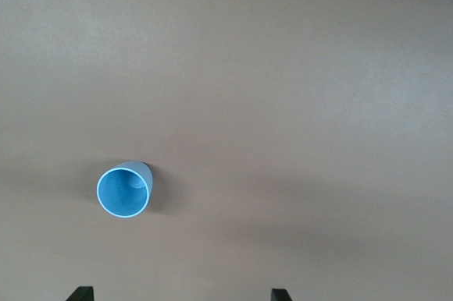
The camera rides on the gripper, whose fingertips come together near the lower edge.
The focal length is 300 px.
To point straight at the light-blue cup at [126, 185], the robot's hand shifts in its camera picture up.
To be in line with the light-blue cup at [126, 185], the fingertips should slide 12.6 cm to the left.
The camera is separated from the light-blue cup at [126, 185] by 53.9 cm.
